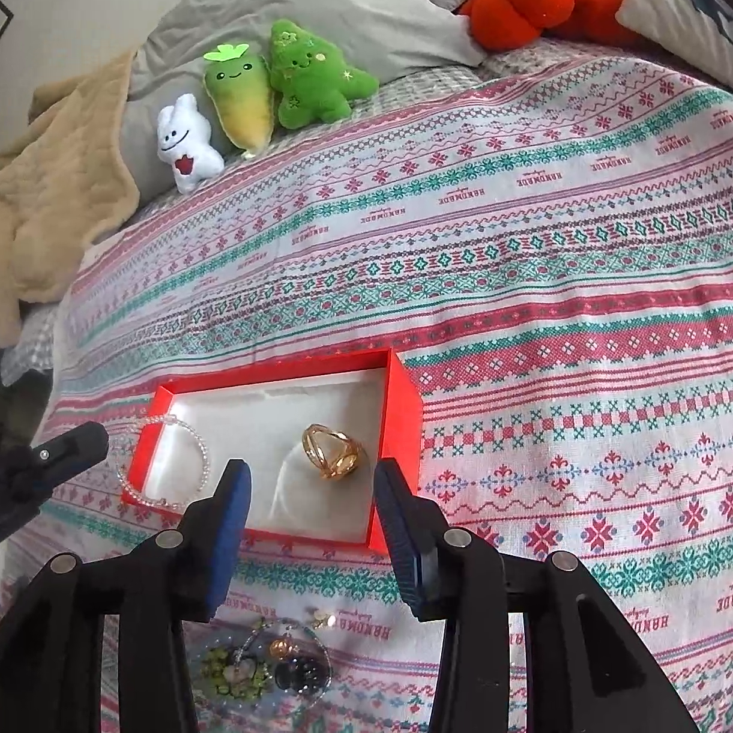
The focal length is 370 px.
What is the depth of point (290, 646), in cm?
16.8
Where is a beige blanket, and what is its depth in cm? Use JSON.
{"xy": [59, 189], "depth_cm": 71.3}
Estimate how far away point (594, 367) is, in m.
0.155
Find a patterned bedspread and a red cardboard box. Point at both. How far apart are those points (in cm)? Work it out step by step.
Patterned bedspread: pixel (567, 246), depth ≈ 19.9 cm
Red cardboard box: pixel (253, 412), depth ≈ 22.3 cm
Difference across the image ≈ 23.8 cm
Depth difference = 22.3 - 19.9 = 2.4 cm
Total distance = √(difference across the image² + depth difference²) = √(23.8² + 2.4²) = 23.9 cm
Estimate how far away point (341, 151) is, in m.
0.343
